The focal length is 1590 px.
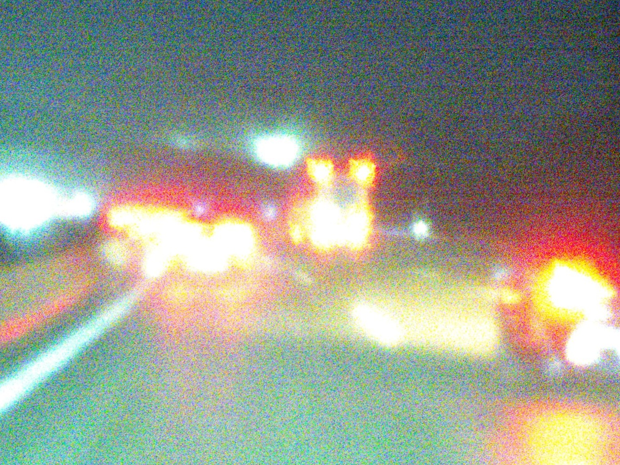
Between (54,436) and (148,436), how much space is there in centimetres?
72

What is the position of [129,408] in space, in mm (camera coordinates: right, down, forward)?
(-1433, 1389, 12583)

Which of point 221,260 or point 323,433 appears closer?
point 323,433

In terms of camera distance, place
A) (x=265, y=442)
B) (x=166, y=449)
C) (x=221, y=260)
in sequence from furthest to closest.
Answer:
1. (x=221, y=260)
2. (x=265, y=442)
3. (x=166, y=449)

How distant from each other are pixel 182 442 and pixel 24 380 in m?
3.76

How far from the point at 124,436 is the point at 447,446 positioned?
88.0 inches

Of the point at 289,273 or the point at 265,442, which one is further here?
the point at 289,273

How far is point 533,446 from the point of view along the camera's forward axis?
34.8 feet

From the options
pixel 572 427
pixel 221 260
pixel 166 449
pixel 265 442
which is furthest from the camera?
pixel 221 260

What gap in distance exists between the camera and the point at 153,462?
971 cm

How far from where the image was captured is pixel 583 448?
10.4 metres

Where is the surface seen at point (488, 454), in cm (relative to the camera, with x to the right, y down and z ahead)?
(113, 140, 1011)

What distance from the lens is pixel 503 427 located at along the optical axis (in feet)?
37.2

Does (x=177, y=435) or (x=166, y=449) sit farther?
(x=177, y=435)

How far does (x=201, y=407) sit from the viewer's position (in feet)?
41.8

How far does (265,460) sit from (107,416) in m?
2.53

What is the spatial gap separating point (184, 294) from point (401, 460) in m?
25.7

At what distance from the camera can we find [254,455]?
9925mm

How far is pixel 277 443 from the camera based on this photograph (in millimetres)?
10574

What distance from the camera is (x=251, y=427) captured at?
37.0 feet

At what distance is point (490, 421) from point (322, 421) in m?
1.25

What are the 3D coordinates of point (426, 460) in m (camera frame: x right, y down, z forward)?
(0.72, 1.40, 9.81)

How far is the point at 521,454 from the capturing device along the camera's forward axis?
1013cm
